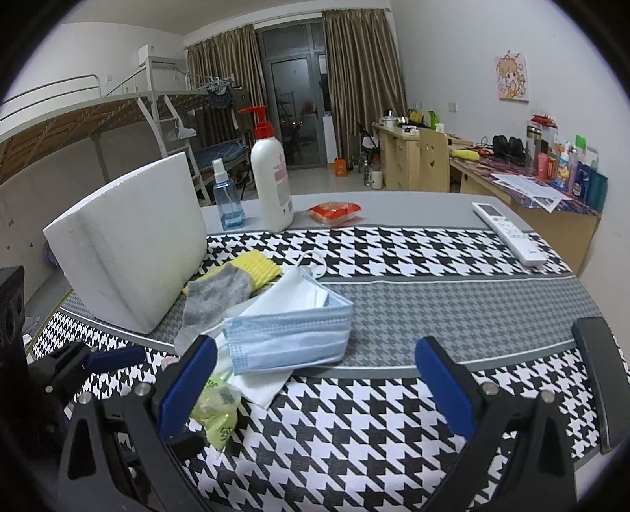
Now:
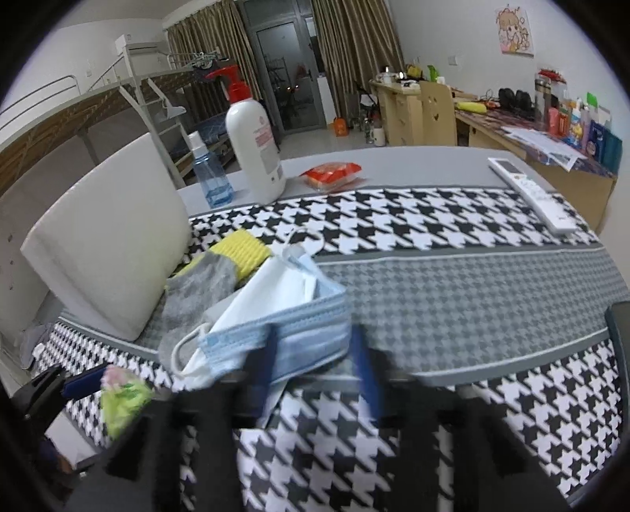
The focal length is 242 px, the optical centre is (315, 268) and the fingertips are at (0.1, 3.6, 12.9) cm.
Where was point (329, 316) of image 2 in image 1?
[336, 322]
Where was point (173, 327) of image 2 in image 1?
[192, 323]
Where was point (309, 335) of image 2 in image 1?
[318, 335]
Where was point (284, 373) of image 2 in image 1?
[292, 363]
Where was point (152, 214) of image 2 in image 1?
[179, 225]
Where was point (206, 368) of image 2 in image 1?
[225, 351]
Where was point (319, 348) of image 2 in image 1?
[323, 348]
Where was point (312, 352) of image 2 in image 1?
[318, 350]
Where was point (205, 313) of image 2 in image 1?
[225, 312]
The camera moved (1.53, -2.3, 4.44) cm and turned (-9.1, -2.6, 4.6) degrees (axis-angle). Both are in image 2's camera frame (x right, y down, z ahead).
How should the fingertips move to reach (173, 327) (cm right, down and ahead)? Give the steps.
Match in image 1: (192, 323)
Lens distortion: too large to triangulate
Depth by eye ≈ 18.6 cm
Right of the camera ≈ -12.8 cm
Down from the camera ≈ 5.4 cm
From the fingertips = (right, down, depth) - fingertips = (-12.8, 5.4, 18.6) - (0.1, 3.6, 12.9) = (-12.9, 1.8, 5.7) cm
Would the fingertips close on that exact spot? no
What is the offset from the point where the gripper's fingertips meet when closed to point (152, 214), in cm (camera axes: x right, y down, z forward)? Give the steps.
Match in image 1: (179, 225)
Lens distortion: too large to triangulate
Depth by eye ≈ 22.1 cm
Right of the camera ≈ -18.2 cm
Down from the camera ≈ -6.0 cm
From the fingertips = (right, down, depth) - fingertips = (-18.2, -6.0, 22.1) - (0.1, 3.6, 12.9) = (-18.3, -9.6, 9.2) cm
Would the fingertips close on that exact spot? no
